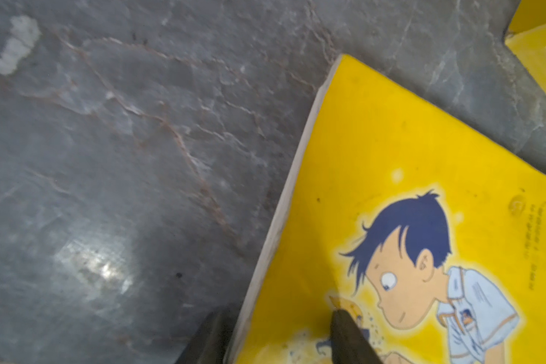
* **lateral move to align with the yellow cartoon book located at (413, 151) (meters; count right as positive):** 0.06
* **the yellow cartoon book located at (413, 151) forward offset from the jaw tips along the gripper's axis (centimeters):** 3
